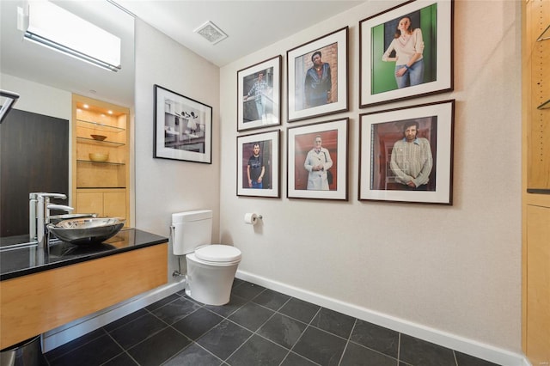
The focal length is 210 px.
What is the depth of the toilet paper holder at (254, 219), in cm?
219.3
